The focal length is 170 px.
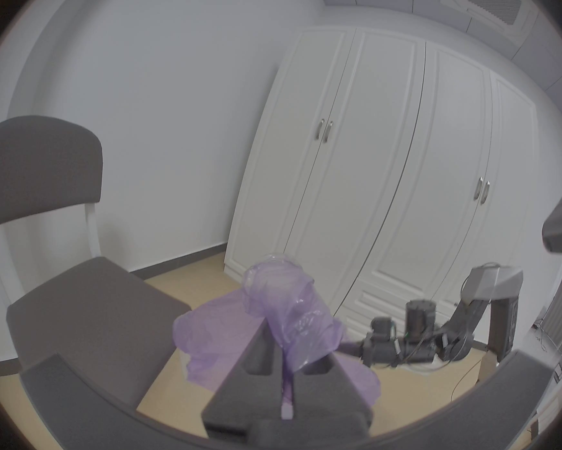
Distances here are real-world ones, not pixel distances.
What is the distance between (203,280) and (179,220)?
0.417m

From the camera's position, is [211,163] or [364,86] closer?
[364,86]

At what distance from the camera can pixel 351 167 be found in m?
0.698

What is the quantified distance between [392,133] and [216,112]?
920 millimetres

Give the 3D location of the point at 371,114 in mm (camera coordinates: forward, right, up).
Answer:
(613, 409, 499)

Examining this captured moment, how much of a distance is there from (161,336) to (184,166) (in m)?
0.829

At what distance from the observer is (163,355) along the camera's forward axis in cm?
21.9

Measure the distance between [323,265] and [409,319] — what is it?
0.601m

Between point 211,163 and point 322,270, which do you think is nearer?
point 322,270

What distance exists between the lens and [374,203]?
2.210 feet

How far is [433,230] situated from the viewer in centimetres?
56.5

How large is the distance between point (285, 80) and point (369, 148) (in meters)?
0.614

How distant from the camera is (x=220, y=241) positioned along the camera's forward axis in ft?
4.360

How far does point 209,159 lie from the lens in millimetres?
930

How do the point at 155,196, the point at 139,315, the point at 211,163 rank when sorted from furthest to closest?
the point at 211,163 → the point at 155,196 → the point at 139,315

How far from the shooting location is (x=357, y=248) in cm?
73.4

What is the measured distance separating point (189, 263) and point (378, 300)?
120.4 centimetres

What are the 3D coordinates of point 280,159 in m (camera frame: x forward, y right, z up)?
(0.849, -0.006, 0.342)

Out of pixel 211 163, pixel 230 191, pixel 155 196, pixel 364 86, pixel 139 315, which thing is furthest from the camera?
pixel 230 191

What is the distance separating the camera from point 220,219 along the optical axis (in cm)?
123.6

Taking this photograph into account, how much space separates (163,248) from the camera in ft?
2.878

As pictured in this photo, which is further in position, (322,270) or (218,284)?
(218,284)

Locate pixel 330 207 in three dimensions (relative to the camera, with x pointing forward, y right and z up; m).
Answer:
(0.766, 0.234, 0.082)
